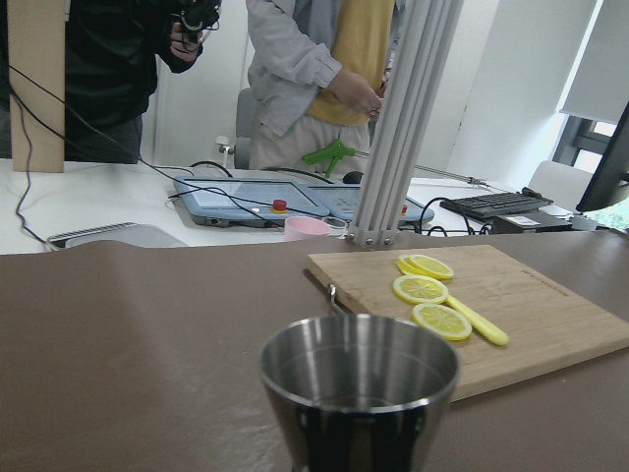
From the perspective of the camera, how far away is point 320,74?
1.193m

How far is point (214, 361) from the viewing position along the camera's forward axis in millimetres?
374

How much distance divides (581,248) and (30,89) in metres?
1.143

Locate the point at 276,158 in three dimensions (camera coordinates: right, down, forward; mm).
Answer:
(-113, -236, 1349)

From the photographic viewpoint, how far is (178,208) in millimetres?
934

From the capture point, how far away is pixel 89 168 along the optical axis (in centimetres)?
106.3

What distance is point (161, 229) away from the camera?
838 mm

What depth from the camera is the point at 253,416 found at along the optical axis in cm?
32.8

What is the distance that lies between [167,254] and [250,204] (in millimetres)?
439

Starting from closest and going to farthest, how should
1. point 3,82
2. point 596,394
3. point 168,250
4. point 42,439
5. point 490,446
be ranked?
point 42,439, point 490,446, point 596,394, point 168,250, point 3,82

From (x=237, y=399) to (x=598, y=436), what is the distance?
30.6 centimetres

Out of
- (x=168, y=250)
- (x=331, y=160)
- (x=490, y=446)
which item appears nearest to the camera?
(x=490, y=446)

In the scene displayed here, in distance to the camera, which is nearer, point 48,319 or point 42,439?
point 42,439

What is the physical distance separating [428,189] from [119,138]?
0.961 metres

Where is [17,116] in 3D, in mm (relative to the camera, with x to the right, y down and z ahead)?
(-600, -246, 917)

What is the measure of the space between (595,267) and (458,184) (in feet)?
3.060

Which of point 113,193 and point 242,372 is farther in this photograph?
point 113,193

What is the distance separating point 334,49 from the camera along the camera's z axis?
1.281 meters

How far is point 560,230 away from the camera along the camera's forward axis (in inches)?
45.39

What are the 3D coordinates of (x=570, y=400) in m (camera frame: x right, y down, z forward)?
(0.239, 0.152, 0.426)

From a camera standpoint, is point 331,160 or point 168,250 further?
point 331,160

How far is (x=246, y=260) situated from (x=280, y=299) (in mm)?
89

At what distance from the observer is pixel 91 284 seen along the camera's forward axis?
0.438m
